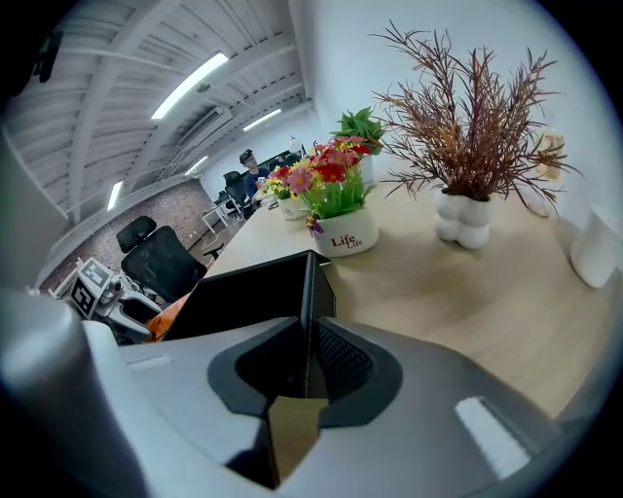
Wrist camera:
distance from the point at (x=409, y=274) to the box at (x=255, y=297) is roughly 21.3 centimeters
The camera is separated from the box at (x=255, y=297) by 18.1 centimeters.
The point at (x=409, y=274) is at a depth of 18.3 centimeters.
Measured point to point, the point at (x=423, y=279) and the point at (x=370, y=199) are 31.2 centimeters apart.
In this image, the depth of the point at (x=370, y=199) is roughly 41.5 centimeters.
